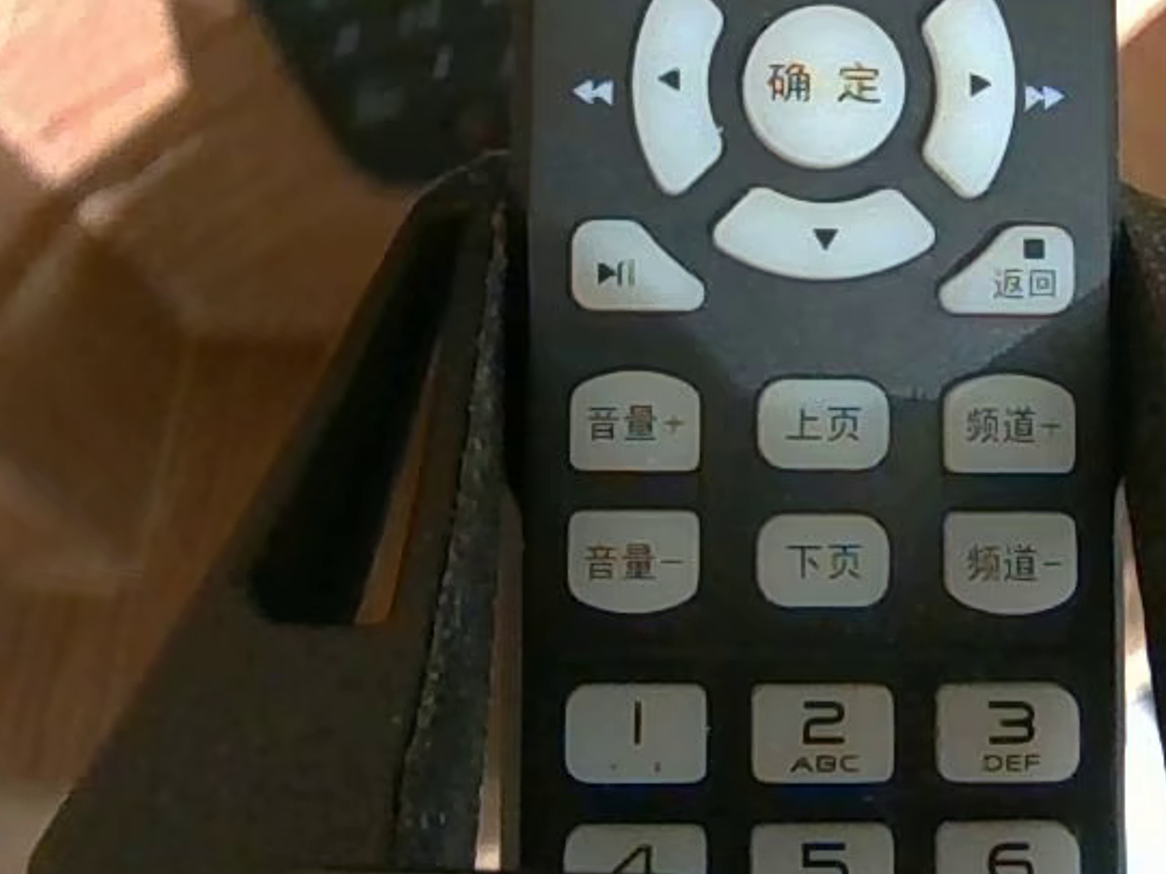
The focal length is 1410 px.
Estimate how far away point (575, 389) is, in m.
0.09
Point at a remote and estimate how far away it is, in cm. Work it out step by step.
Location: (815, 152)
Edges: (523, 239), (1113, 239)
Apparent size = 1113 - 523 = 590 px
True size ≈ 4.0 cm
Depth = focal length * true size / apparent size = 1410 * 4.0 / 590 = 9.6 cm
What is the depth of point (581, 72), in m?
0.10
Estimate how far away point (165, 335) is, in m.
0.25
